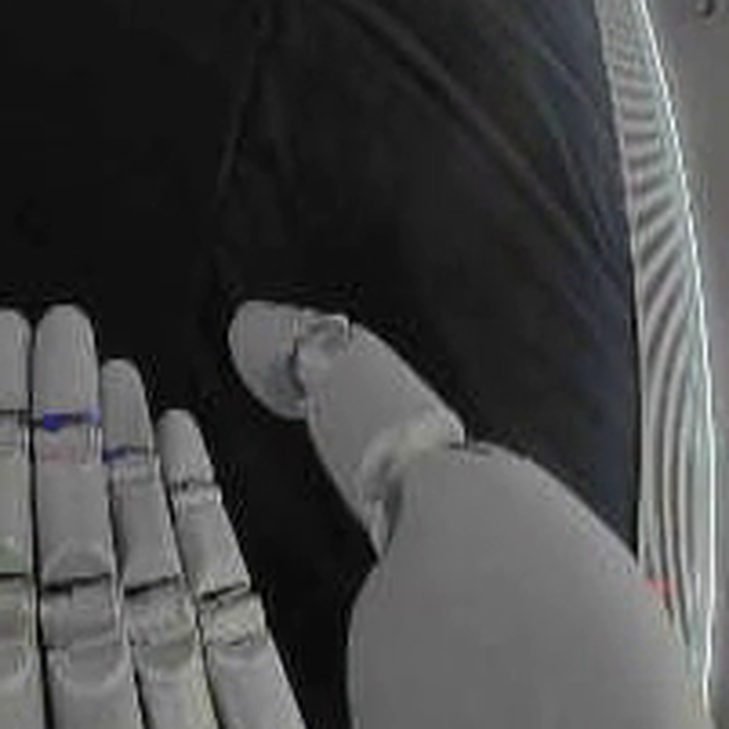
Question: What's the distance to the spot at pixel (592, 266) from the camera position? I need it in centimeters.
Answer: Approximately 132.1 cm

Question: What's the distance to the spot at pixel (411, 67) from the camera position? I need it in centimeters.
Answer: Approximately 99.5 cm

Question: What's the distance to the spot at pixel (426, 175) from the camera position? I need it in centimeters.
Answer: Approximately 95.9 cm

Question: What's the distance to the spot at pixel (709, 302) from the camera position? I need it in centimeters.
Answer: Approximately 134.6 cm

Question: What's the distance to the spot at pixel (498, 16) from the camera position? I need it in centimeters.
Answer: Approximately 128.6 cm

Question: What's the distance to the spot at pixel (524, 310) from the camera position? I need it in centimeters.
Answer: Approximately 109.0 cm

